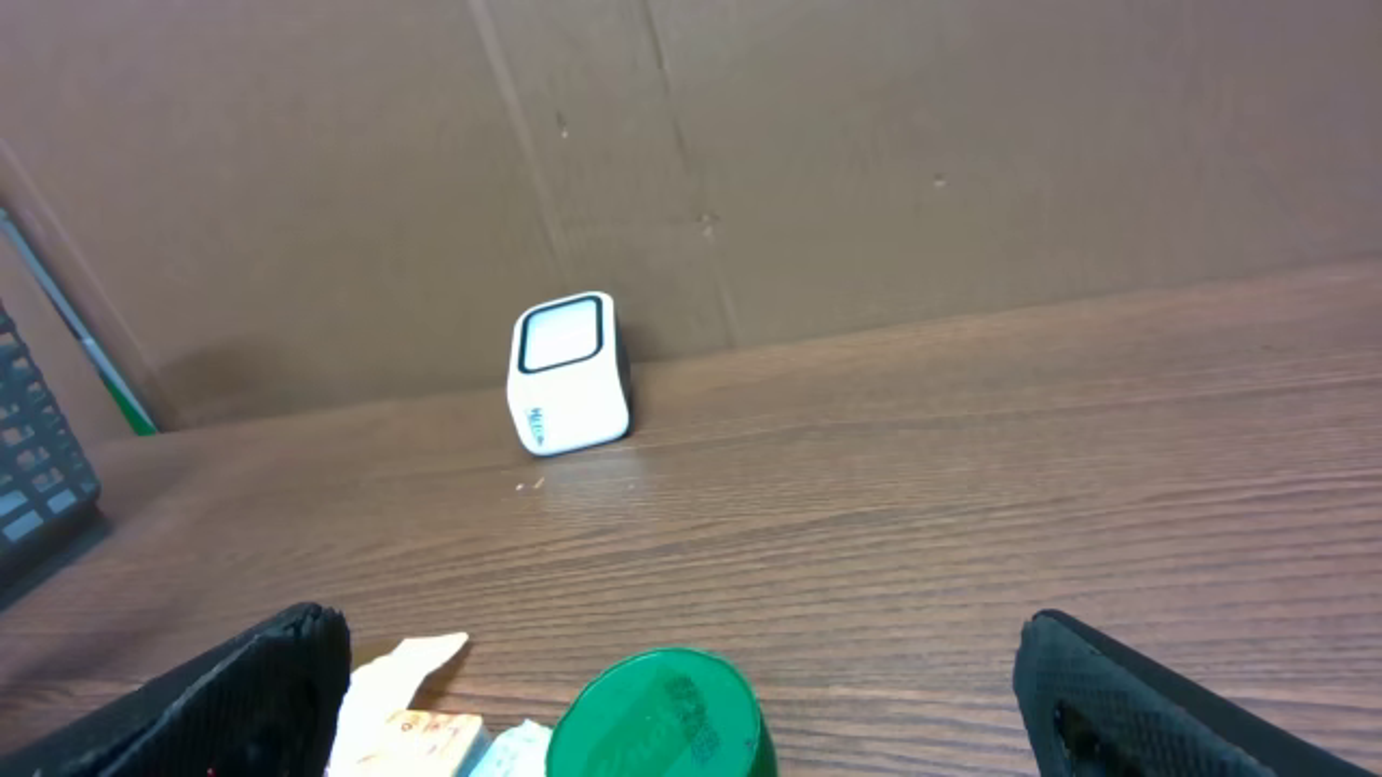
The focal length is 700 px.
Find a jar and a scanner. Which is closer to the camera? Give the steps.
Jar: pixel (659, 724), depth ≈ 20.9 cm
Scanner: pixel (573, 374), depth ≈ 53.5 cm
Comparison: 20.9 < 53.5
Answer: jar
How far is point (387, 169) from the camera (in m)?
0.66
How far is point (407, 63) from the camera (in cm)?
60.6
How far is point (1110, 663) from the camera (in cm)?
7.5
